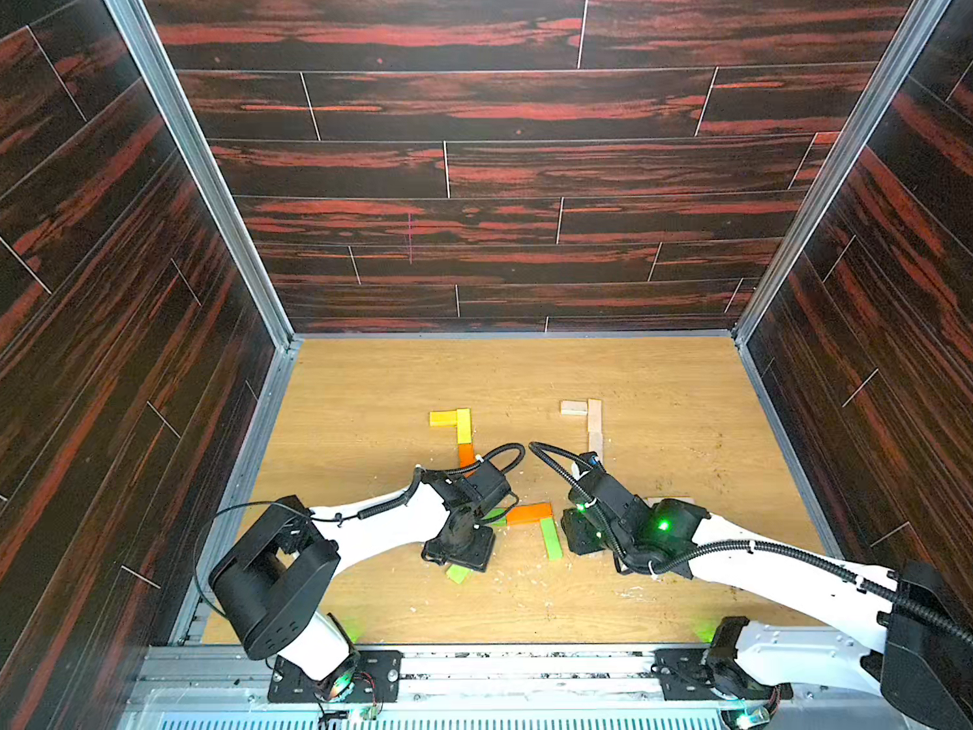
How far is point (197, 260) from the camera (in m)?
0.912
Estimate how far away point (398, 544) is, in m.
0.561
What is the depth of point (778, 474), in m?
0.977
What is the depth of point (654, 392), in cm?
110.4
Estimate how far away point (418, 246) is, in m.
1.030
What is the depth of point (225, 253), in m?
1.005
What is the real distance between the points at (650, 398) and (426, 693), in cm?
73.4
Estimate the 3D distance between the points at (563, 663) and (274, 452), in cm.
69.8
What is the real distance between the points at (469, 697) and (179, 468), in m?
0.632
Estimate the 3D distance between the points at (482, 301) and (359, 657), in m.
0.778
